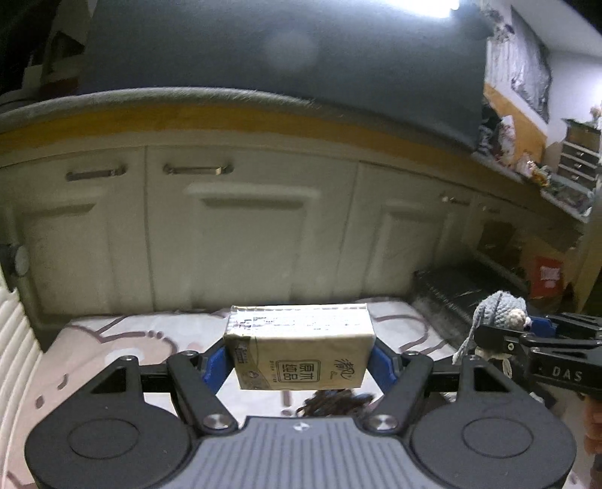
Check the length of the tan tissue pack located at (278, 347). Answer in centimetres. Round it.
About 7 cm.

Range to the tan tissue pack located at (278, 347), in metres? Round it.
Looks like 0.13 m.

